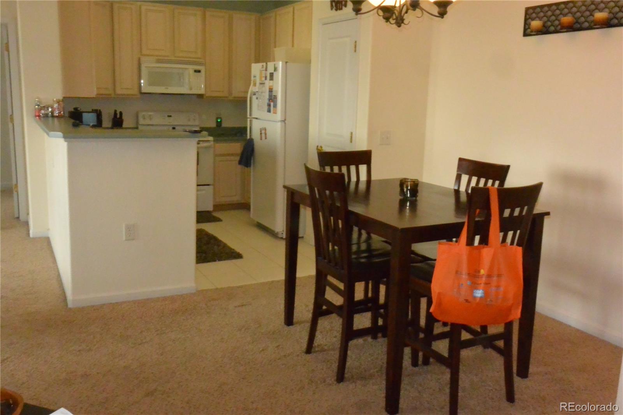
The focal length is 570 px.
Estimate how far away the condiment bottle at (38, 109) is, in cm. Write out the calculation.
Edge pixels: (37, 97), (38, 117)
True size ~ 18.5 cm
Size in the image = sqrt((38 - 37)**2 + (117 - 97)**2) = 20 px
Distance = focal length * true size / size in the image = 570 * 18.5 / 20 = 527.2 cm
